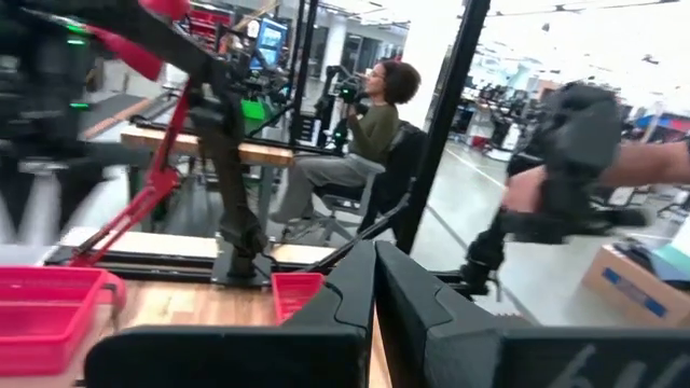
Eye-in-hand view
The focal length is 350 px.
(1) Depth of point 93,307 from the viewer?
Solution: 1.4 feet
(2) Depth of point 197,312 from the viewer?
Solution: 2.3 feet
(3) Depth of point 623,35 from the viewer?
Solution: 13.7 feet
